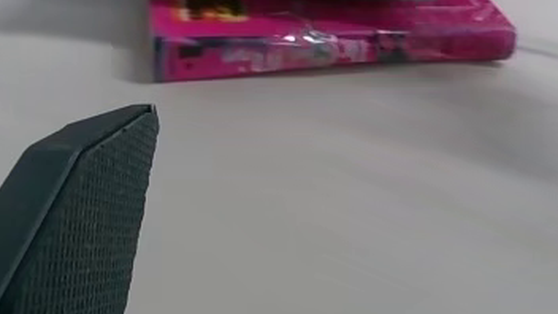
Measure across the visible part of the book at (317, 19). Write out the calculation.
True size ≈ 22.3 cm
Edges: (152, 30), (499, 8)
Size in pixels = √((499 − 152)² + (30 − 8)²) = 348 px
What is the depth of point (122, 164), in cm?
8.6
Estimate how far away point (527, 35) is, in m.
0.440
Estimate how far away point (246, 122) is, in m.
0.331
